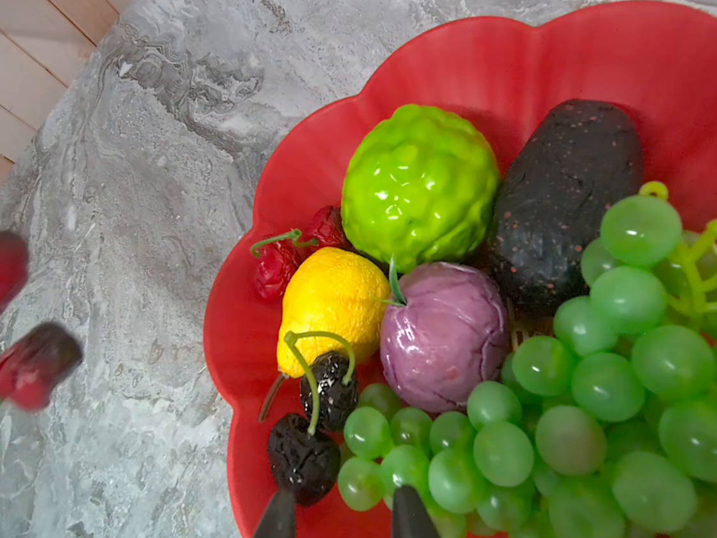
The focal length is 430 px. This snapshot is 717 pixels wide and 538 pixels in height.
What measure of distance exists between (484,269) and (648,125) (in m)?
0.09

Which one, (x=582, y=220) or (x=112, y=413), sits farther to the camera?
(x=112, y=413)

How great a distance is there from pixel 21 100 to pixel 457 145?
2.033 feet

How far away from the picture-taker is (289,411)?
0.20 metres

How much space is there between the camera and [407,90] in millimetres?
231

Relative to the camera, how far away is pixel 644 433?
12.3 centimetres

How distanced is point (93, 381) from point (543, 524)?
0.30 meters

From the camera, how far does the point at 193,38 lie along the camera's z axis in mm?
429

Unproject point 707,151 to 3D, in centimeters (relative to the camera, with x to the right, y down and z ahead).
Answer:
(13.3, -4.2, 17.0)

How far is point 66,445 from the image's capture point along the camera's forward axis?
289mm

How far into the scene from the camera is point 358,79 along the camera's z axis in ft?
1.01

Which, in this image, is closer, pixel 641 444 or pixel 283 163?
pixel 641 444

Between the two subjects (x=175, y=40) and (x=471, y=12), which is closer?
(x=471, y=12)

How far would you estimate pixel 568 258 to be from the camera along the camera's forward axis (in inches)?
6.05

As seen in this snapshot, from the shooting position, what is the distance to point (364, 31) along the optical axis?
0.32 meters

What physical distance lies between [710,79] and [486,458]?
0.509 feet

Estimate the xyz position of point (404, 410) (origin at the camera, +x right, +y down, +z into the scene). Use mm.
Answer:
(18, 53, 174)

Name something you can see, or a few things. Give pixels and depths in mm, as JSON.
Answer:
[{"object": "lime-green ball", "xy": [418, 186], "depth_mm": 168}, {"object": "fruit bowl", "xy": [618, 63], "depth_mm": 189}]
